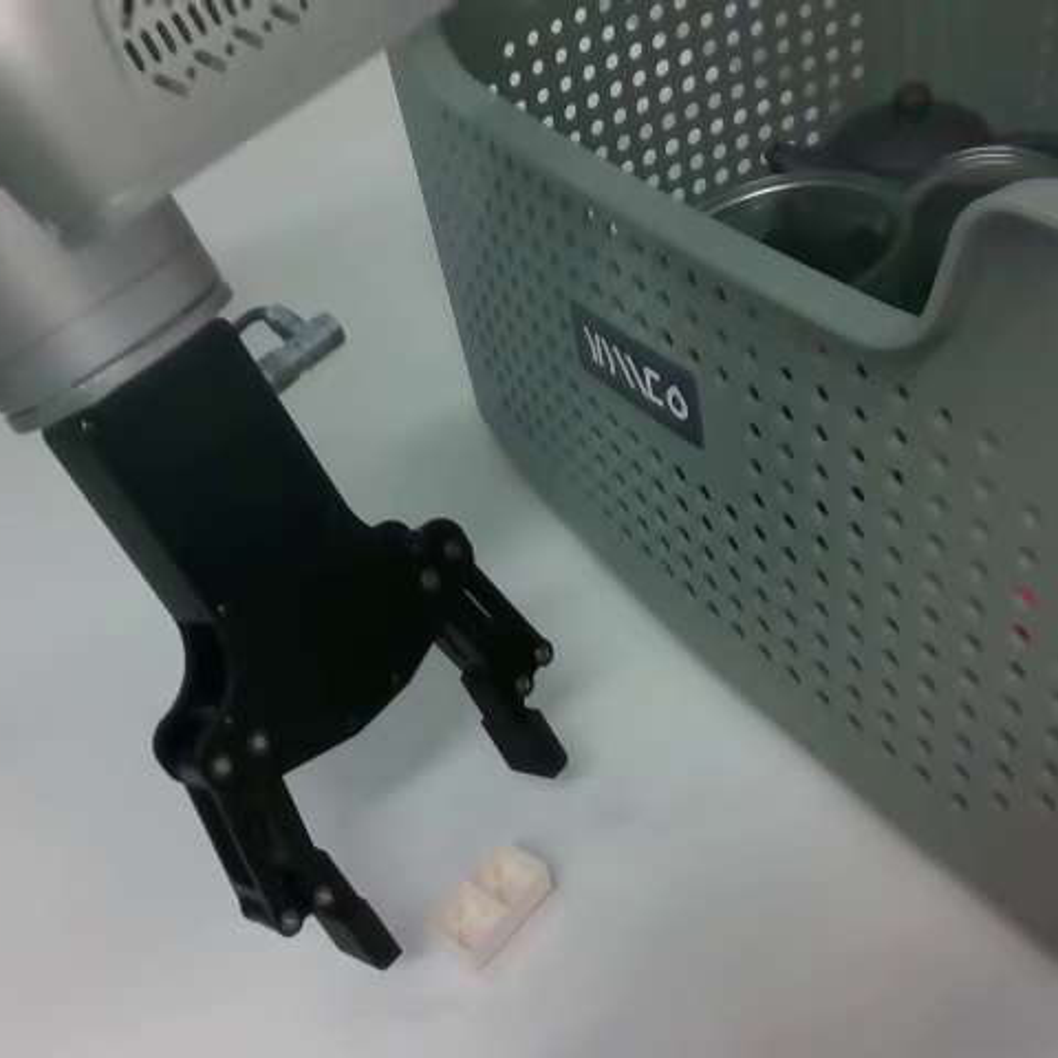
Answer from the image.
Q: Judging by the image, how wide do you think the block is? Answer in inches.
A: 0.7 in
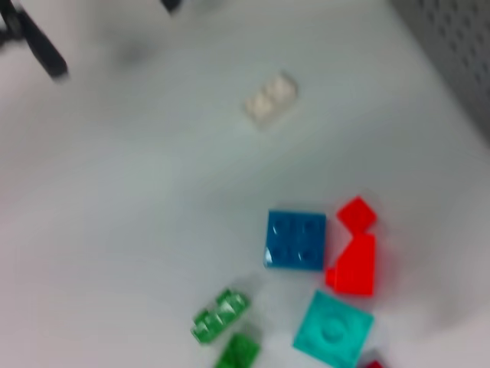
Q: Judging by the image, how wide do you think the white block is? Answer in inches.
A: 0.8 in
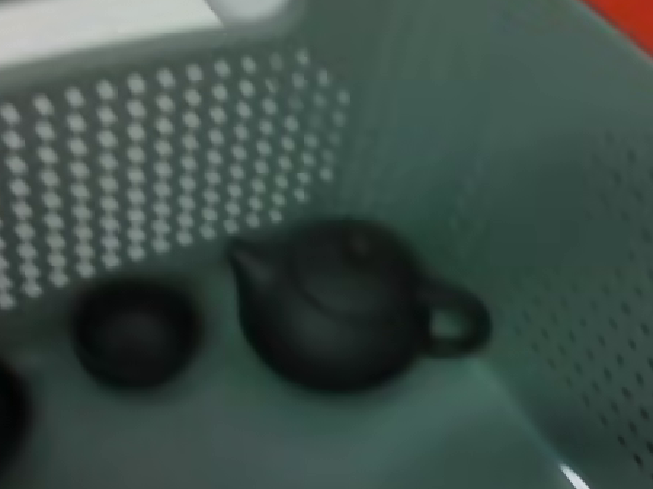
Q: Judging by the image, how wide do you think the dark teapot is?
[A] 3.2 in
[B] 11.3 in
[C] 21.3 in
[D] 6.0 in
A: [A] 3.2 in
